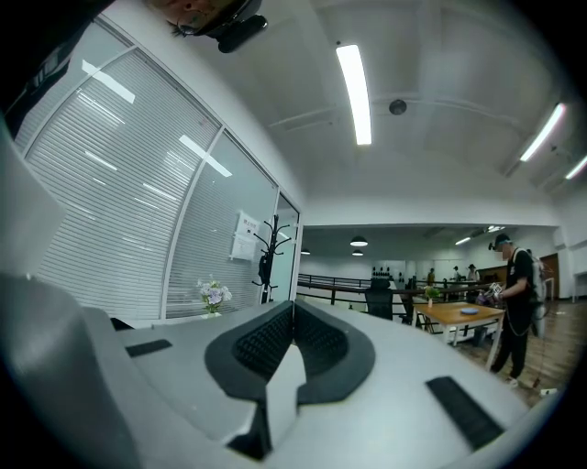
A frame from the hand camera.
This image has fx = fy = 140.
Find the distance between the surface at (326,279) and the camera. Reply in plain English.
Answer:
The camera is separated from the surface at (326,279) by 6215 mm.
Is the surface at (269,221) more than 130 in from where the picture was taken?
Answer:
No.
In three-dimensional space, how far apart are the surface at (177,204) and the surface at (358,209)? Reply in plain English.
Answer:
The surface at (358,209) lies at a distance from the surface at (177,204) of about 2638 mm.
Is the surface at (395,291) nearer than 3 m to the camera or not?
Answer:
Yes.
